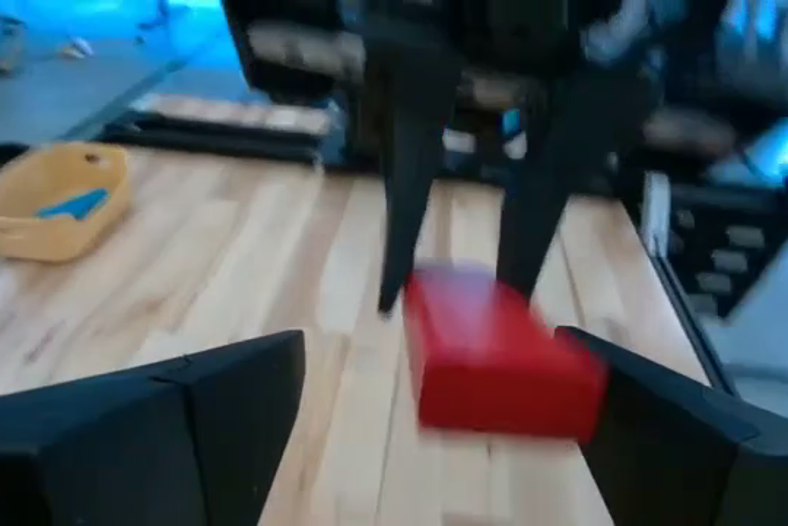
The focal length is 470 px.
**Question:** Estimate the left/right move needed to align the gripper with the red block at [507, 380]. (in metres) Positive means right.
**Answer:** 0.011

